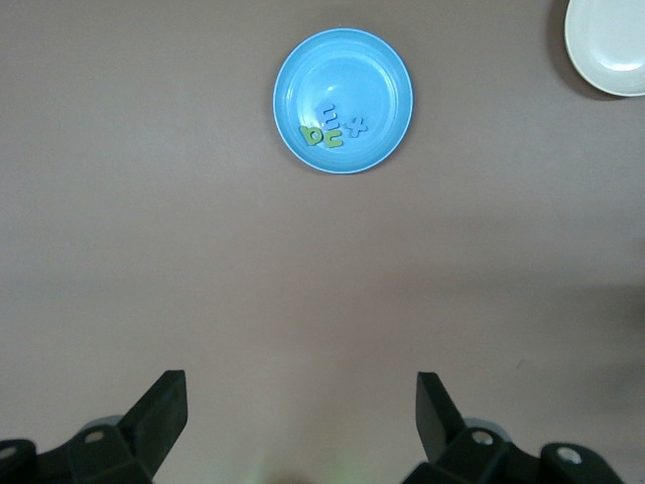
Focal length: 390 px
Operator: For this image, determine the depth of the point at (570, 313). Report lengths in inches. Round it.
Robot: 25 inches
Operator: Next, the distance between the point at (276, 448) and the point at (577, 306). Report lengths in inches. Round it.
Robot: 22 inches
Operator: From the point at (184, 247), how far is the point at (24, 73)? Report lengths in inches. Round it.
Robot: 14 inches
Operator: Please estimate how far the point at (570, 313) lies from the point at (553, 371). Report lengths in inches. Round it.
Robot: 4 inches
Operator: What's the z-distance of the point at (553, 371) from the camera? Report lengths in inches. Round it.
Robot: 25 inches
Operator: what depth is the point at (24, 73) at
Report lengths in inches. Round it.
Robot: 23 inches
